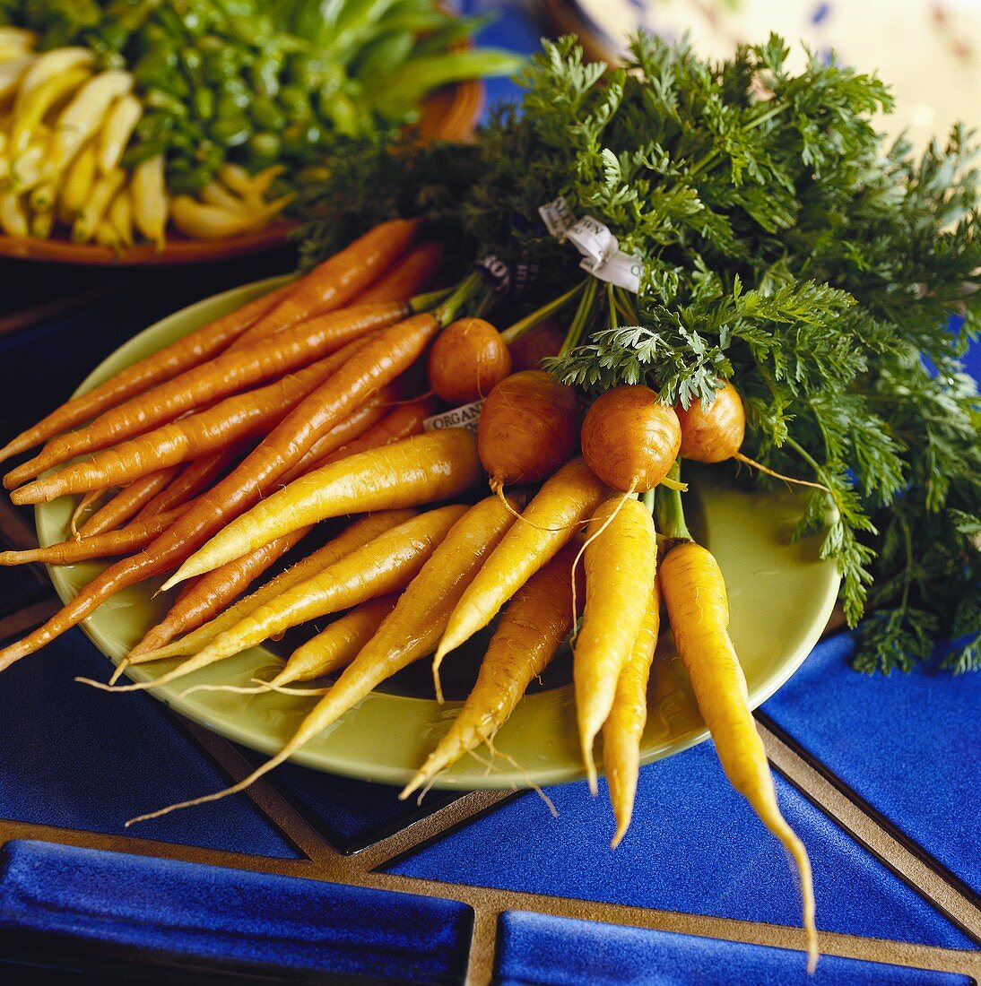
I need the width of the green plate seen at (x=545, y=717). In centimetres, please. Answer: 26
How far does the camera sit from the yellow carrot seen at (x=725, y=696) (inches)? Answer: 18
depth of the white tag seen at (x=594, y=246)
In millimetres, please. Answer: 553
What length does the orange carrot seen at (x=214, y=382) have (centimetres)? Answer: 18
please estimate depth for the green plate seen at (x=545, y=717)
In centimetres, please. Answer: 46
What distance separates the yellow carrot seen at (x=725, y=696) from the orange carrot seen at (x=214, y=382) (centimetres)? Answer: 26
